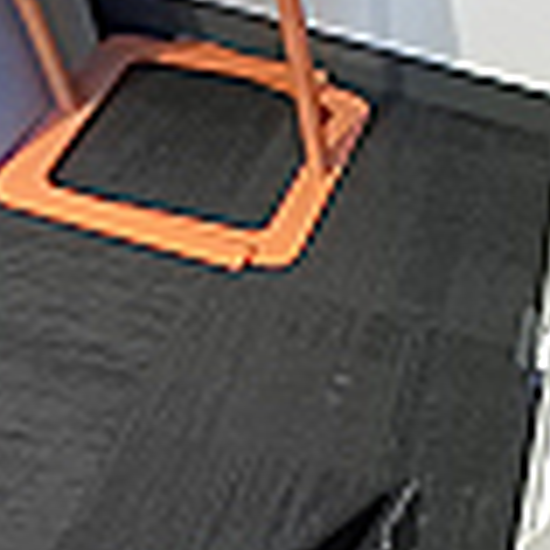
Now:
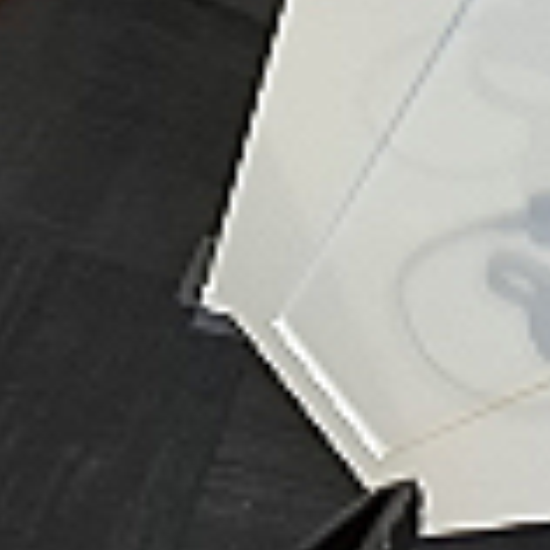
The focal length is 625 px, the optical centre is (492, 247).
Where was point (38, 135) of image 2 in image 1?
[398, 244]
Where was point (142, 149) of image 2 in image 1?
[468, 245]
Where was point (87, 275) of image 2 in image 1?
[451, 348]
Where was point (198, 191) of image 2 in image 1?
[513, 273]
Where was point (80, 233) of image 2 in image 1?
[439, 315]
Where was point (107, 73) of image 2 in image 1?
[433, 190]
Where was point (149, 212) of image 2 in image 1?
[483, 294]
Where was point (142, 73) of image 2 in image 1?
[455, 186]
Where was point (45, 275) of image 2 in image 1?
[423, 350]
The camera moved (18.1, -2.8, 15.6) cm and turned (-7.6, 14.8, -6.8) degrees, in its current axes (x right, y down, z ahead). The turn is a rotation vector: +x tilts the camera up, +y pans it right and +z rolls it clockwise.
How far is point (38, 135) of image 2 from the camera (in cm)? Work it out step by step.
In image 1: (398, 244)
Lens distortion: small
Without the rotation = (398, 244) rotated by (7.6, -14.8, 6.8) degrees = (227, 134)
Shift in x = 227 - 38 = 189 px
Pixels from centre = 227 - 492 = -265 px
Depth = (focal length × move right - pixels from centre × move ahead) / shift = (625 × 18.1 - (-265) × 15.6) / 189 = (11312.5 - (-4134)) / 189 = 15446.5 / 189 = 81.7 cm
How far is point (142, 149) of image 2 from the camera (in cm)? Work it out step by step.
In image 1: (468, 245)
Lens distortion: small
Without the rotation = (468, 245) rotated by (7.6, -14.8, 6.8) degrees = (306, 146)
Shift in x = 306 - 142 = 164 px
Pixels from centre = 306 - 492 = -186 px
Depth = (focal length × move right - pixels from centre × move ahead) / shift = (625 × 18.1 - (-186) × 15.6) / 164 = (11312.5 - (-2901.6)) / 164 = 14214.1 / 164 = 86.7 cm
